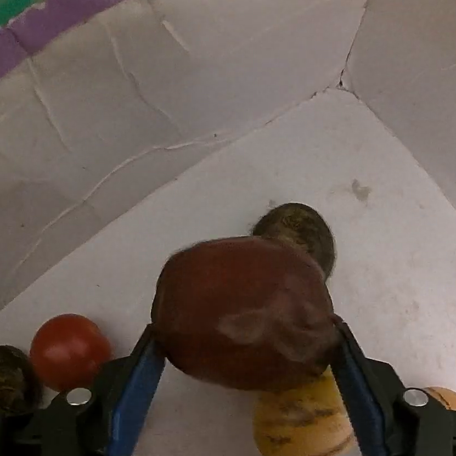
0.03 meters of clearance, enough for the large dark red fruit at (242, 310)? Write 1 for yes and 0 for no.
0

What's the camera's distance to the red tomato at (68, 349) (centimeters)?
Around 12.8 centimeters.

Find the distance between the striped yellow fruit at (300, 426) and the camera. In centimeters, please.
Roughly 11.5 centimeters.

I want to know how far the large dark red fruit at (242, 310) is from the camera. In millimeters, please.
Around 97 millimeters.

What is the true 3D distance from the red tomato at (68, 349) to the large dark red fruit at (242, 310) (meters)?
That's roughly 0.088 meters.

